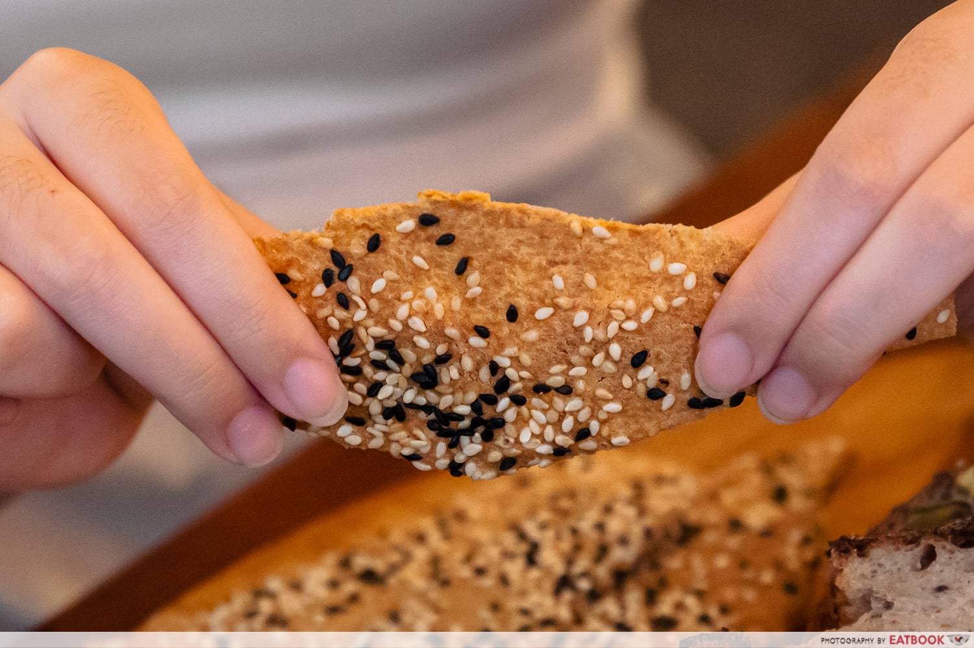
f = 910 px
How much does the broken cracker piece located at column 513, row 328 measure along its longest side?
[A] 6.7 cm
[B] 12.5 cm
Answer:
B
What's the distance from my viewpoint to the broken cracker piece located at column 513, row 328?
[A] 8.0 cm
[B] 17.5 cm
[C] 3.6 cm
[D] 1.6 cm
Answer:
B
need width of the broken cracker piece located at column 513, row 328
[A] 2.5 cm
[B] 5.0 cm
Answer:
B
